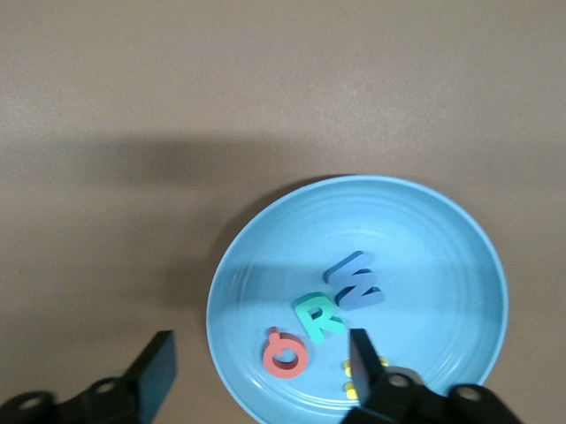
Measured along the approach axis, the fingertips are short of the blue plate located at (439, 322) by 7.6cm.
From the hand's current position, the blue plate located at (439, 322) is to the right.
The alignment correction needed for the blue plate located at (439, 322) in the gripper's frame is 12.2cm to the right and 2.8cm down.
